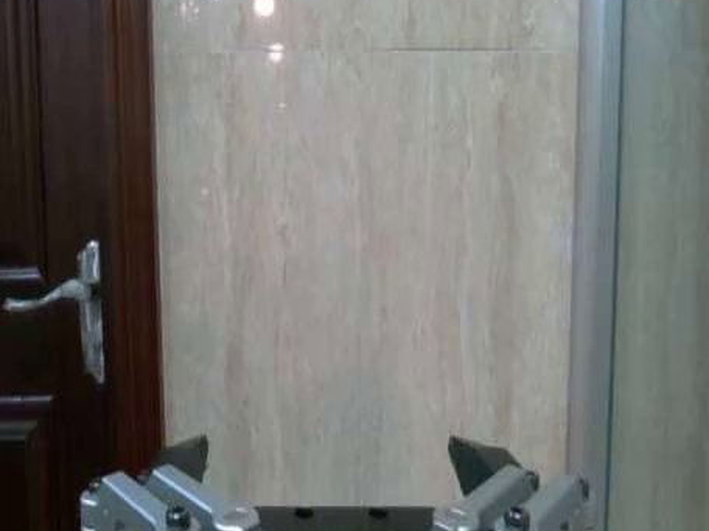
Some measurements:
From the lens, the surface at (272,50) is about 60.4 cm away.
Looking through the camera, the surface at (378,283) is about 63.4 cm away.
The surface at (229,267) is at a depth of 61.0 cm.
The picture puts the surface at (185,466) at a depth of 16.7 cm.
From the viewpoint of this photo, the surface at (605,527) is 66.4 cm away.
The distance from the camera to the surface at (352,373) is 63.5 cm.
Along the camera's viewing axis, the surface at (260,328) is 61.9 cm out.
